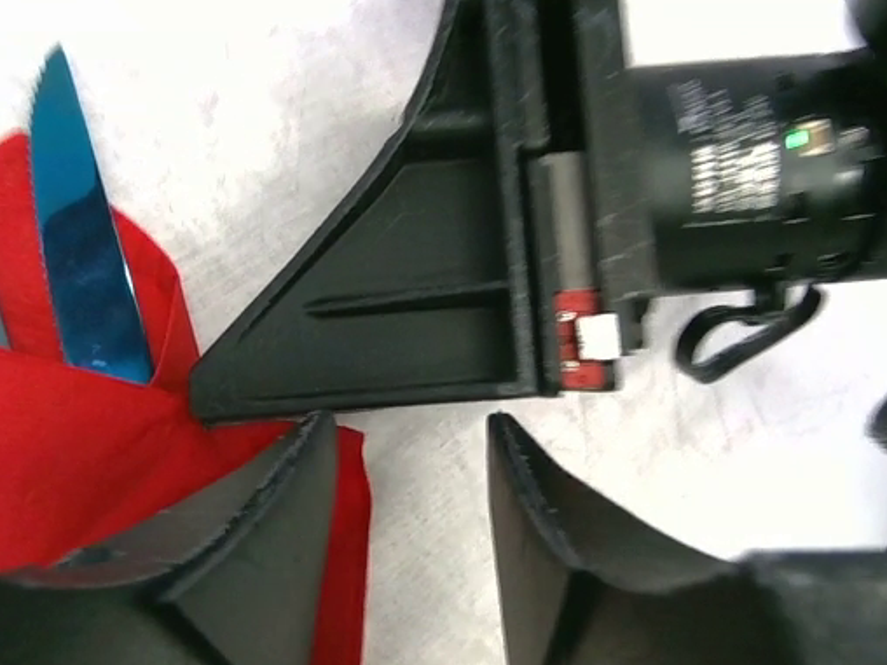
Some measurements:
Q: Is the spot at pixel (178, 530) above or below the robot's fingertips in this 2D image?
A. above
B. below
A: B
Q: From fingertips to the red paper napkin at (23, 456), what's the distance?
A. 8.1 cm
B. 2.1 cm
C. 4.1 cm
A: A
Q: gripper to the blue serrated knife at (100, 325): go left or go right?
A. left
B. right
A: A
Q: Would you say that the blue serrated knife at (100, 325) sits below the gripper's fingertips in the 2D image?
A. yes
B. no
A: B
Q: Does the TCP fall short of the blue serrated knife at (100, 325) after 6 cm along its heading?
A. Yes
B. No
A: B
